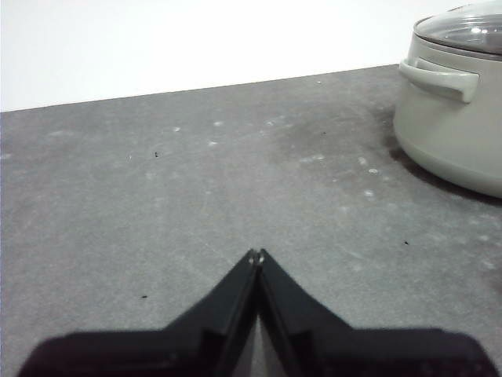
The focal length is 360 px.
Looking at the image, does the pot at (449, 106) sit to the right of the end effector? yes
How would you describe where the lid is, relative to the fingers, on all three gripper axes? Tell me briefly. Should be 24.9 cm right, 10.2 cm up and 33.7 cm forward.
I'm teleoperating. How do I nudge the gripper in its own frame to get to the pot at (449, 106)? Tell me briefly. Go 17.2 cm right, 2.9 cm up and 21.0 cm forward.
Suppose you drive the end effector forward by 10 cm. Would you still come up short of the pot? yes
